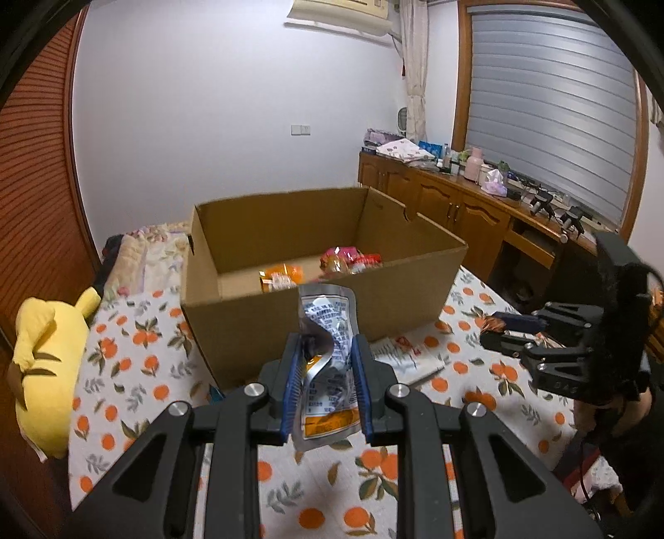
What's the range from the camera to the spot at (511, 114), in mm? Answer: 1164 millimetres
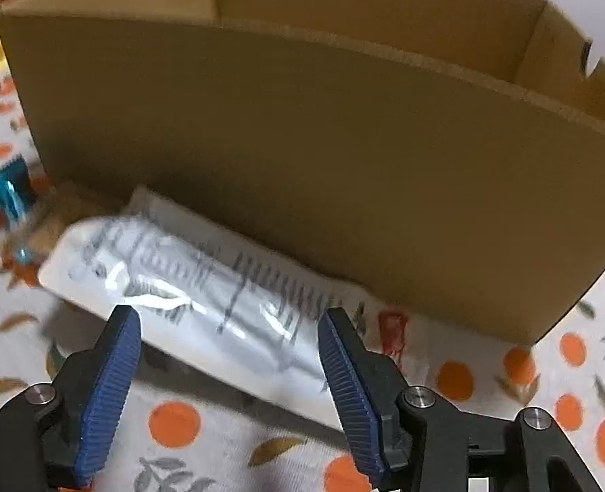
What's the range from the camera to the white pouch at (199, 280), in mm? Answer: 162 millimetres
